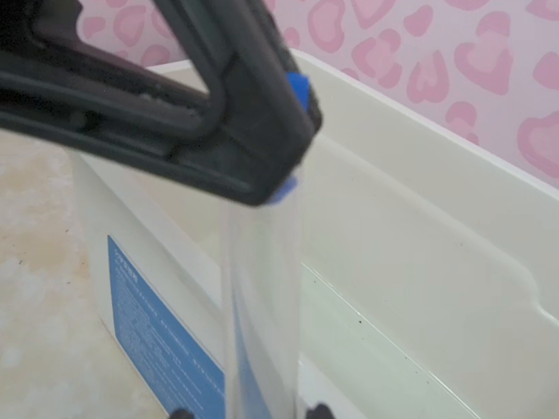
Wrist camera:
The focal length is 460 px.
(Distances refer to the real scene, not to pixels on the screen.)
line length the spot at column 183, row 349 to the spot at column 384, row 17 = 48.7 centimetres
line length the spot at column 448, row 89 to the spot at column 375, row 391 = 34.8 centimetres
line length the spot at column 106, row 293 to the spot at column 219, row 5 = 28.8 centimetres
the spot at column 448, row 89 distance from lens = 55.4 centimetres
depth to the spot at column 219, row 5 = 6.1 centimetres
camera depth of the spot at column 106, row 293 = 31.3 centimetres
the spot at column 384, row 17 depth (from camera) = 58.0 centimetres
